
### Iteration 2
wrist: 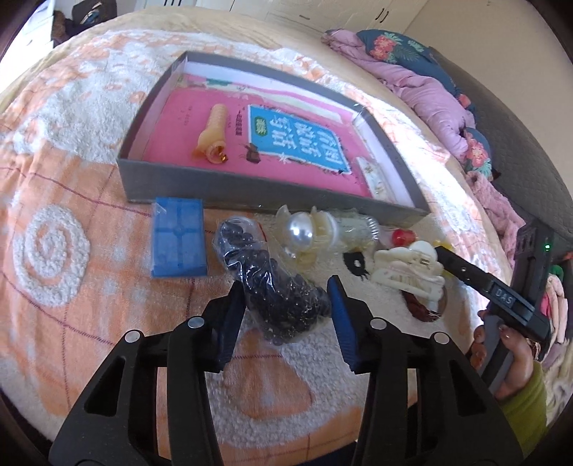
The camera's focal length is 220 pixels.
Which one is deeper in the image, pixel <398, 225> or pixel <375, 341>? pixel <398, 225>
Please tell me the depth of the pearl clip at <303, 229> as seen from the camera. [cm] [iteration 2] 12.5 centimeters

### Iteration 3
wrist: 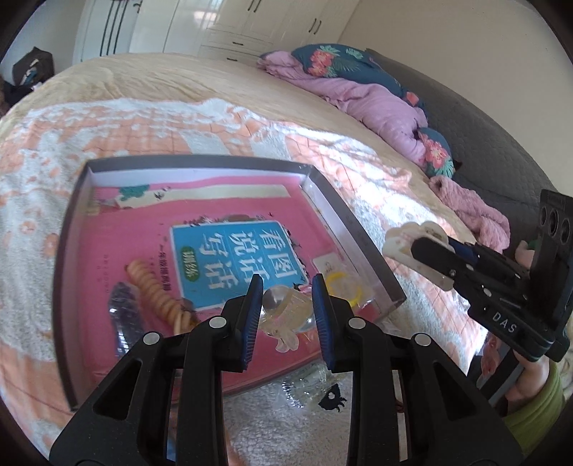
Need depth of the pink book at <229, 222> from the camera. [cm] 22.3 centimeters
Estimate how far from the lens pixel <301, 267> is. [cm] 22.7 centimeters
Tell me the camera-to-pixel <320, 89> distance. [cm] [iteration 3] 112.8 centimeters
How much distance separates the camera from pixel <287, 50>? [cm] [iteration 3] 197.5 centimeters
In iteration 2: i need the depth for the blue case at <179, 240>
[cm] 10.4 centimeters
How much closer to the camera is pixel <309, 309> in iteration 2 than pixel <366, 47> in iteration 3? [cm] 165.8 centimeters
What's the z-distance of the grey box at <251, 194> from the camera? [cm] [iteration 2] 14.1 centimeters
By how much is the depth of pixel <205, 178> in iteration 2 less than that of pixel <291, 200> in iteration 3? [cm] 17.8 centimeters
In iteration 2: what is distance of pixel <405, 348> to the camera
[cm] 5.9 centimeters
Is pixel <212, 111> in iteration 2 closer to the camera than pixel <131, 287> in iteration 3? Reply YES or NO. NO
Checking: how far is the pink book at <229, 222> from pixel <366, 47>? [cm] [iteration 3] 275.1 centimeters
